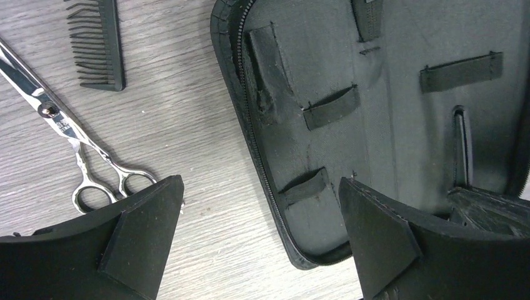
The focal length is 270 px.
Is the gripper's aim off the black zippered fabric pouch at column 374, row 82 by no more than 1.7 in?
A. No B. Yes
A.
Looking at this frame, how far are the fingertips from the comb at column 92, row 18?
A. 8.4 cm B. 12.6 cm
B.
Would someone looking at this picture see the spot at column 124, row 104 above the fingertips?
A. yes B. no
A.
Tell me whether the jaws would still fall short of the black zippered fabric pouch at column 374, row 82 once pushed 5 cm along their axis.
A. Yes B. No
A.
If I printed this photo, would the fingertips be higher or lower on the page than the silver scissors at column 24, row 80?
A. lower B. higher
A.
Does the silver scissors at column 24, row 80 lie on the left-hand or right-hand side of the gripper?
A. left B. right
A.
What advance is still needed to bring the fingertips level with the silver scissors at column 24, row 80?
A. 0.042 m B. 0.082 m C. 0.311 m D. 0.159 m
A.
